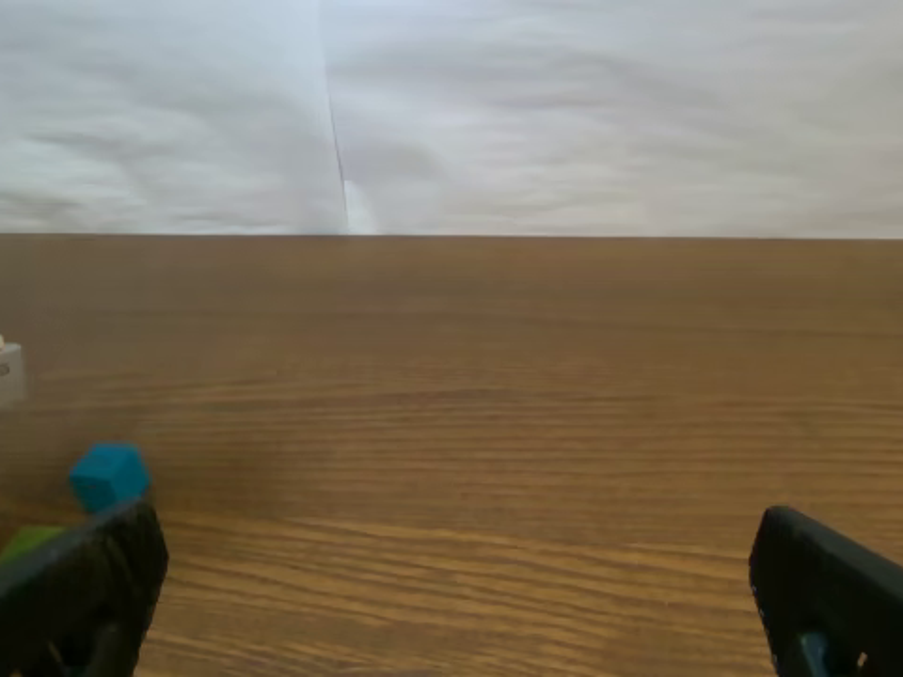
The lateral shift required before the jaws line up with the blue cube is 19.0 centimetres left.
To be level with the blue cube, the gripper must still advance 18.0 centimetres.
